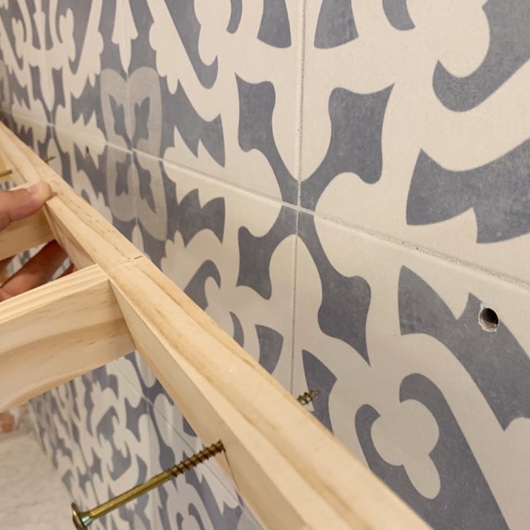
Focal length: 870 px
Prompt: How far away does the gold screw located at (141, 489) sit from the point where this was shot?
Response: 33.4 centimeters

